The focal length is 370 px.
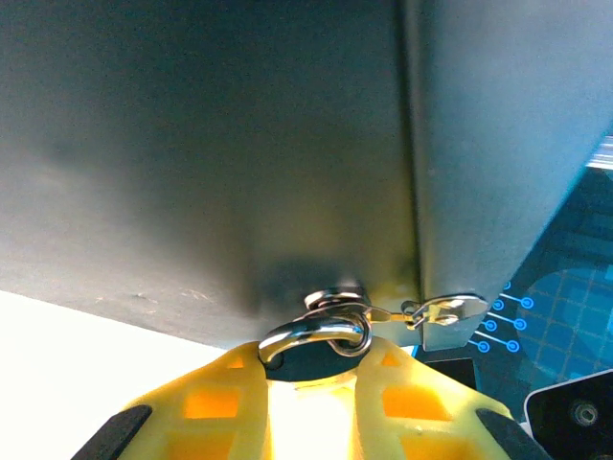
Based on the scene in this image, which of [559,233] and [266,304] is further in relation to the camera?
[559,233]

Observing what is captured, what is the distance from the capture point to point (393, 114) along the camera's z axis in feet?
0.144

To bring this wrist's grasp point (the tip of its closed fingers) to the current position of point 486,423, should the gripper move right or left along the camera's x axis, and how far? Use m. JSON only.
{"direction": "right", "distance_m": 0.027}

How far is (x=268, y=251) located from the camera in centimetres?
7.4

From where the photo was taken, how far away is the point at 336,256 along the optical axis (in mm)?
76

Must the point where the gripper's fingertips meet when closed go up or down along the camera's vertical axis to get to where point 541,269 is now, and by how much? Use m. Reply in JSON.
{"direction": "down", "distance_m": 0.032}

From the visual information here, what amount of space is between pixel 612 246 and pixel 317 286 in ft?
2.210

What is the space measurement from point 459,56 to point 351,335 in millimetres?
63

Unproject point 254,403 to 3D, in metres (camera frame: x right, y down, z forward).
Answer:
(-0.009, 0.031, 0.065)

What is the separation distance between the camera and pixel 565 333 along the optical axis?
565 millimetres

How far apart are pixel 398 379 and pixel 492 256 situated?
32 mm

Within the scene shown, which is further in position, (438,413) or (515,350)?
(515,350)

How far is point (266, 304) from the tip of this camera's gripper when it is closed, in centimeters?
2.0

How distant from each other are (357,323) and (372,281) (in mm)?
10

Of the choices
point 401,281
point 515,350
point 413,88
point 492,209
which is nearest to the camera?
point 413,88

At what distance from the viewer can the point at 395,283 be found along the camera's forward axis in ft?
0.285

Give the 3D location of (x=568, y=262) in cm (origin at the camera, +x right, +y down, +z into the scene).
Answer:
(42.0, 5.2, 59.1)

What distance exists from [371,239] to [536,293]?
2.128 ft

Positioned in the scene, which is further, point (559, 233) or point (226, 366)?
point (559, 233)

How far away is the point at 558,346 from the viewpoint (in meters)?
0.564

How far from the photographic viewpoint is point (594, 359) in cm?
53.9

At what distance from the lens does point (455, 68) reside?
3.9 centimetres

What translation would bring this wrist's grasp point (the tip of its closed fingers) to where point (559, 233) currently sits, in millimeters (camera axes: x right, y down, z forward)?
(417, -28, 516)

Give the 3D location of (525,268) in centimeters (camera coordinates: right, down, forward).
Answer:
(36.6, 6.6, 61.8)

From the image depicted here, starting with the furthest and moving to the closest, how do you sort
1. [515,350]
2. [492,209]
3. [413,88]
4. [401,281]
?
1. [515,350]
2. [401,281]
3. [492,209]
4. [413,88]

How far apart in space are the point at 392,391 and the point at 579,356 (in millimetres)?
638

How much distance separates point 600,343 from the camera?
0.542 metres
